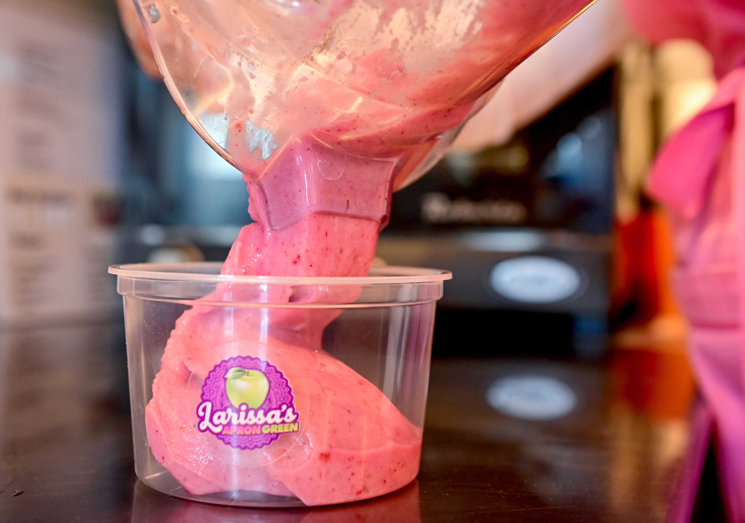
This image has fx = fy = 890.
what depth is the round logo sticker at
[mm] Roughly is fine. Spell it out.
Two hundred ninety-two millimetres

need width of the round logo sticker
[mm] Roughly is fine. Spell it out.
Thirty-three millimetres

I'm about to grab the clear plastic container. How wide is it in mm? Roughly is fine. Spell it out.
One hundred one millimetres

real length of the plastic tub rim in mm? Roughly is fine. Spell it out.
One hundred twenty millimetres

